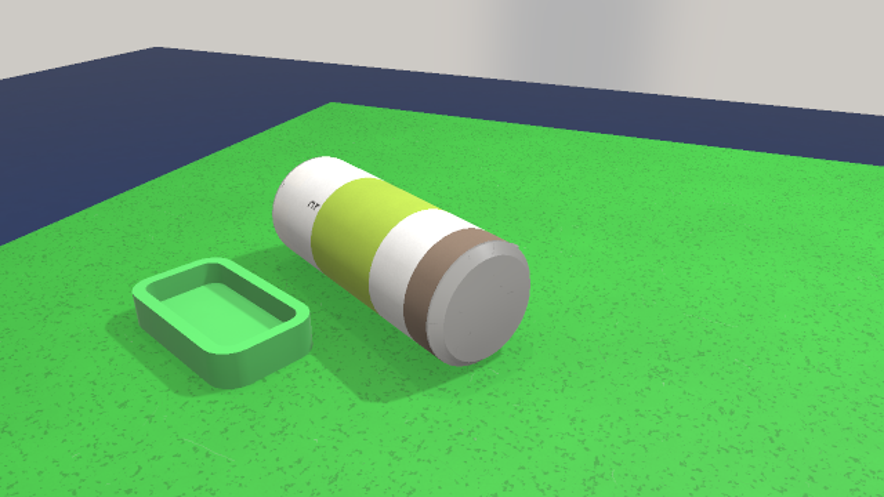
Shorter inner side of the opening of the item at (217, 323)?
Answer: About 1.4 inches.
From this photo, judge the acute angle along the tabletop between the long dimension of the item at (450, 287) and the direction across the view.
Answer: About 51°.
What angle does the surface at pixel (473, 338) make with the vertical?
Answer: About 0°.
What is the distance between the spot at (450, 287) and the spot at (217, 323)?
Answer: About 4.3 inches.
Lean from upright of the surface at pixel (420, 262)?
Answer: About 45°.
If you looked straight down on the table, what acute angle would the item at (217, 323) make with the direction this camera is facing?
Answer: About 47°.
